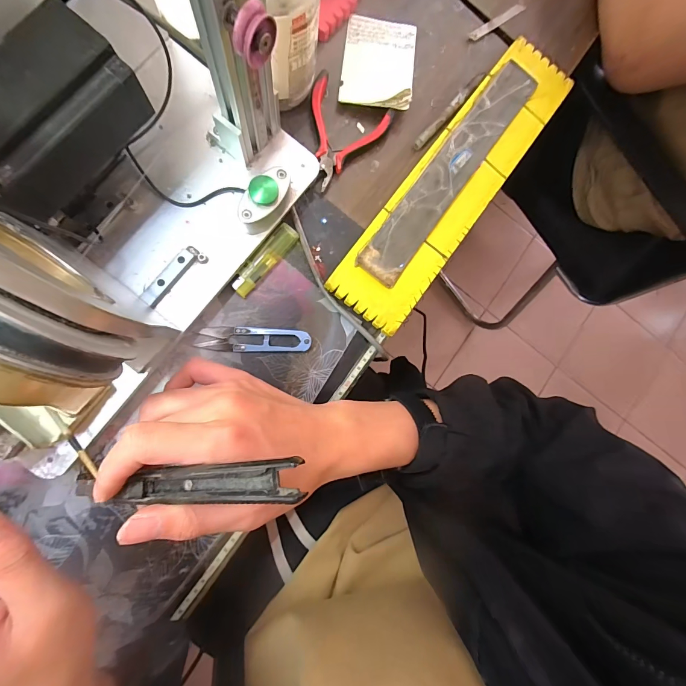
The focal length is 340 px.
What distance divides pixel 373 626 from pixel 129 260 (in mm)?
361

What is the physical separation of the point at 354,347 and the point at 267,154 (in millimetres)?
192

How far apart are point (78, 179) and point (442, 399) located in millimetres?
307

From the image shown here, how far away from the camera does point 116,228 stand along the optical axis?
11.27 inches

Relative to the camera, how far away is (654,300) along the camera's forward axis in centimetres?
115.5

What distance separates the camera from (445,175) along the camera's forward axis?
13.32 inches

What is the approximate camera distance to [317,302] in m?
0.329

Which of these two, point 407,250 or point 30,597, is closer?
point 30,597

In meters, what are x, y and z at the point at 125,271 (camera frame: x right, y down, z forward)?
(-0.180, -0.059, 0.285)

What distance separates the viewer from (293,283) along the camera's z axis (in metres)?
0.327

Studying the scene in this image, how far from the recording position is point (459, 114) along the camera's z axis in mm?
352

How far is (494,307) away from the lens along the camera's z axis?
1.109 meters

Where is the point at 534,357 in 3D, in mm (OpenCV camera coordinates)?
(598, 44, 1073)

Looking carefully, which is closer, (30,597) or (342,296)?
(30,597)

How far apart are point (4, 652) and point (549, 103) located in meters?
0.581

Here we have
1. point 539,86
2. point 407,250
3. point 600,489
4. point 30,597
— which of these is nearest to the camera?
point 30,597

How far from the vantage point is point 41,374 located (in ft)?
0.437

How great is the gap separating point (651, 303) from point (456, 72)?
122.5 cm

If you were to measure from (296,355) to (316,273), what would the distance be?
81 millimetres

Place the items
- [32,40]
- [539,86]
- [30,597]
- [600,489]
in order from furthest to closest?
1. [539,86]
2. [600,489]
3. [32,40]
4. [30,597]

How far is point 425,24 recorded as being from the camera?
36.5cm

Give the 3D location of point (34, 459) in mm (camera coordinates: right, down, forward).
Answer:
(-244, 92, 272)

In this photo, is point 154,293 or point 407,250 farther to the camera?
point 407,250
